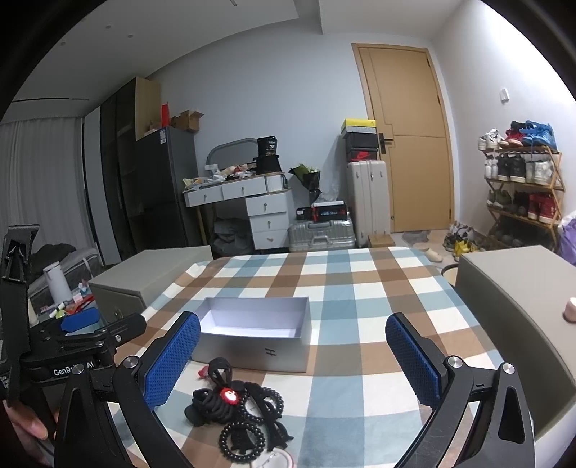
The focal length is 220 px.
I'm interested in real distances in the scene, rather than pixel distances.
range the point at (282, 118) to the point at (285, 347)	2210 mm
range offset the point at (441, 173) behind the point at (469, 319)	1592 mm
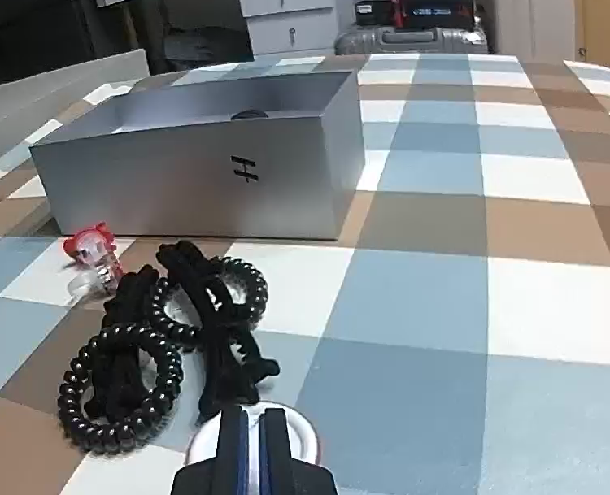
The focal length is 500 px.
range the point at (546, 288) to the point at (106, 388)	182 mm
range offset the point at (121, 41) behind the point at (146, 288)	1794 mm
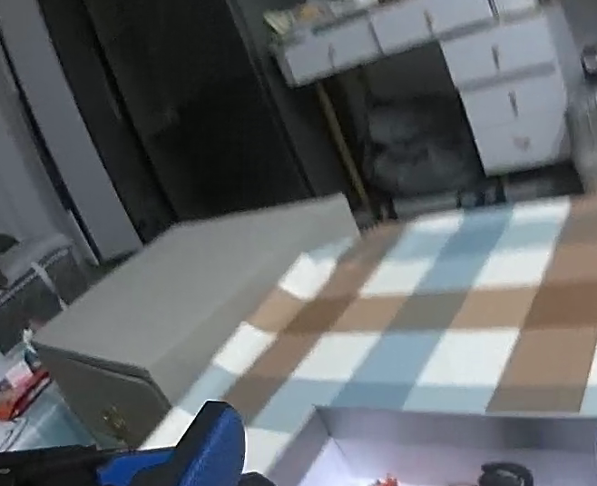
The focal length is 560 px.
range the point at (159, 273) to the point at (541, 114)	1278 mm
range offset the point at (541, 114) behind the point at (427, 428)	1285 mm
